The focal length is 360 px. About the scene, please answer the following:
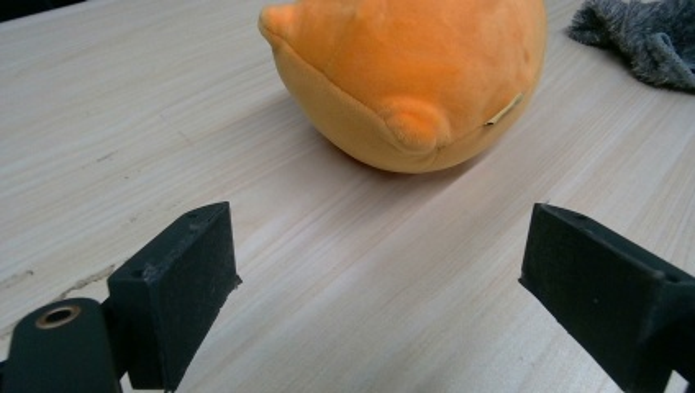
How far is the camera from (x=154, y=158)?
0.218 meters

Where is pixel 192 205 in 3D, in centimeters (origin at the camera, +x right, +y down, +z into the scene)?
(-8.4, 0.5, 19.2)

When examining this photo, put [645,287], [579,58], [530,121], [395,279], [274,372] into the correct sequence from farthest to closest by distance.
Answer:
[579,58] → [530,121] → [395,279] → [274,372] → [645,287]

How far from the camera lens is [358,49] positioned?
0.472ft

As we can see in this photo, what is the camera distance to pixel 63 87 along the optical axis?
26.8 centimetres

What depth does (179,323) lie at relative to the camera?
69mm

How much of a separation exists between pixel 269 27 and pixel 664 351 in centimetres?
17.5

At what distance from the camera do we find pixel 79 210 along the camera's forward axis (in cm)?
19.2

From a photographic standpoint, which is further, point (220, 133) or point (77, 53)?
point (77, 53)

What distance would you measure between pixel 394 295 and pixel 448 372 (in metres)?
0.037

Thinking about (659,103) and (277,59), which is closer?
(277,59)

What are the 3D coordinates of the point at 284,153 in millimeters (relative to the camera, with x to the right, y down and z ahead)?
(-39, -27, 219)

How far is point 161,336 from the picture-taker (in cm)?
6.4

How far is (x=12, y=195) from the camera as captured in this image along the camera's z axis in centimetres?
19.9

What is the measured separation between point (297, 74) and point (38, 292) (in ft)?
0.510

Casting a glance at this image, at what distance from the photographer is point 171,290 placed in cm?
6.6

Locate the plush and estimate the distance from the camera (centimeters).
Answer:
(410, 74), 14.0 centimeters

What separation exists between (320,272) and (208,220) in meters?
0.092
